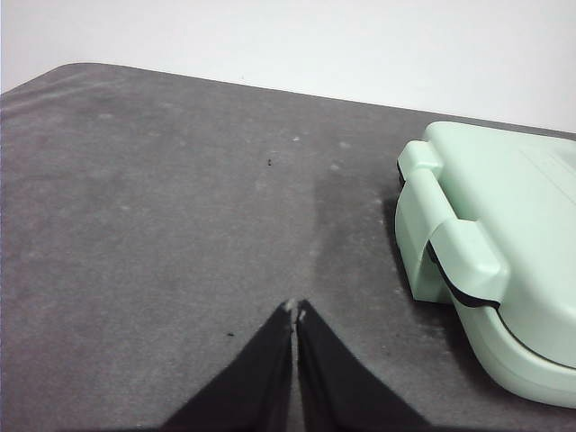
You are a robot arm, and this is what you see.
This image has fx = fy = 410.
distance camera the surface at (384, 358)
Report lengths in m.
Answer:
about 0.256 metres
Is the surface at (127, 325) at less than 0.18 metres from the camera?
Answer:
no
0.83 metres — is the surface at (188, 171) closer than that to the camera?
Answer:
yes
